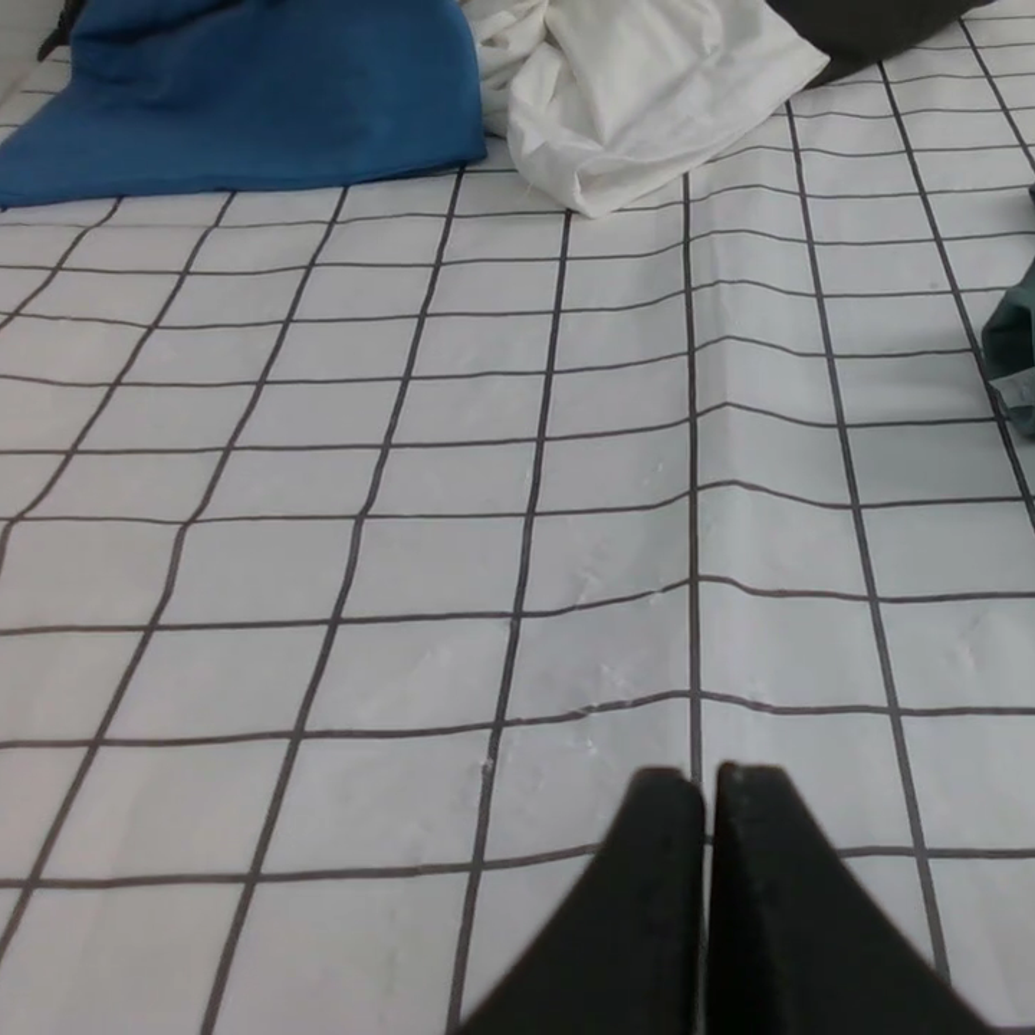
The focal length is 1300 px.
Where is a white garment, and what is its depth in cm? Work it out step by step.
Pixel: (647, 81)
Endpoints: (485, 107), (778, 107)
Span in pixels = 778 - 485 = 293 px
Actual span ~ 12.7 cm
Depth = focal length * actual span / span in pixels = 1300 * 12.7 / 293 = 56.3 cm
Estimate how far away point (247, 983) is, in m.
0.255
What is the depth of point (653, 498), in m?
0.369
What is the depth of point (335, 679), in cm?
32.0
